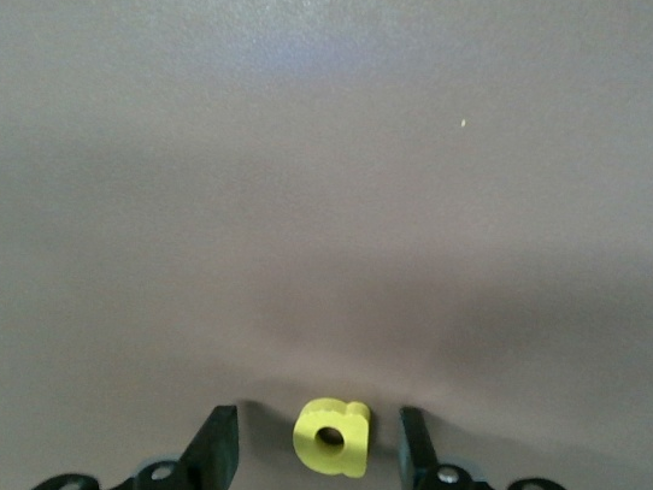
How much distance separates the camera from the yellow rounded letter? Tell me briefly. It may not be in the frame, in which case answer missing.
0.156 m from the camera.

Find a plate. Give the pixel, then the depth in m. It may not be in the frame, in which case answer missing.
missing

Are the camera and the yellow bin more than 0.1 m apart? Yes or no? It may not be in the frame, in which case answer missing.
missing

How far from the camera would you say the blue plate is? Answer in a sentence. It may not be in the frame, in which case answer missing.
missing

